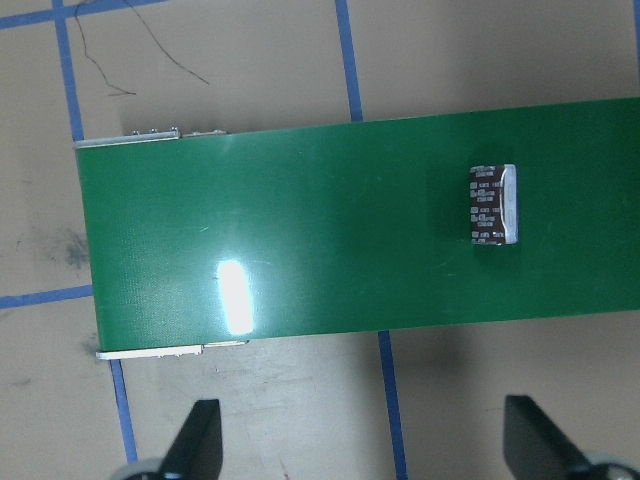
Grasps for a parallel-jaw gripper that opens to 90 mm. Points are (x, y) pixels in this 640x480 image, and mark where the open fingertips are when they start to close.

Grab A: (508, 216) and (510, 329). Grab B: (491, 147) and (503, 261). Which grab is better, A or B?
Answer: B

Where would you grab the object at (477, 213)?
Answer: [[459, 206], [523, 203]]

